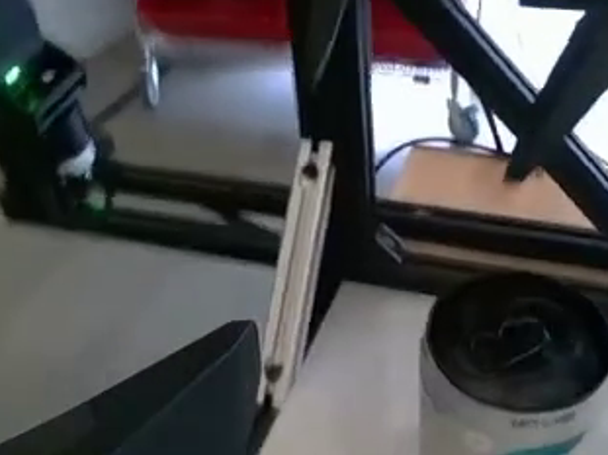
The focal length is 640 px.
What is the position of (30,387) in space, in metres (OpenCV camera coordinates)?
(-0.562, 0.335, 1.410)

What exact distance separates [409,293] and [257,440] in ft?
0.443

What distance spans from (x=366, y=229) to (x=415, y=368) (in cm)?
9.5

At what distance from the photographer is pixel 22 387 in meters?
1.413

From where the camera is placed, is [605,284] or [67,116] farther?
[67,116]

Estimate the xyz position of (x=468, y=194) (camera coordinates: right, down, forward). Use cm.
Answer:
(12.7, -2.6, 47.9)

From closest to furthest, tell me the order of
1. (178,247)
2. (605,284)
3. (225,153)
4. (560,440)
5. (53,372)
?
(560,440) < (605,284) < (178,247) < (53,372) < (225,153)

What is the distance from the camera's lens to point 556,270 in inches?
15.55

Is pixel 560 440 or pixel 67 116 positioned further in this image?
pixel 67 116

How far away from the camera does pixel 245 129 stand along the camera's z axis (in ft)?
7.168

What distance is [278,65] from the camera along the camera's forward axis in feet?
8.438

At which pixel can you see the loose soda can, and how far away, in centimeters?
[515,397], 16.1 centimeters

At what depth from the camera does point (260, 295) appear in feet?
1.425

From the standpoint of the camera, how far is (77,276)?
166.9 centimetres

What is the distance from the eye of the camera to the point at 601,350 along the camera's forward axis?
16.9 cm

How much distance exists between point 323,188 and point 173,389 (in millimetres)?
295

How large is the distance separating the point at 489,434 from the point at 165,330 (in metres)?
1.377

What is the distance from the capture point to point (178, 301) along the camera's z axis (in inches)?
61.16
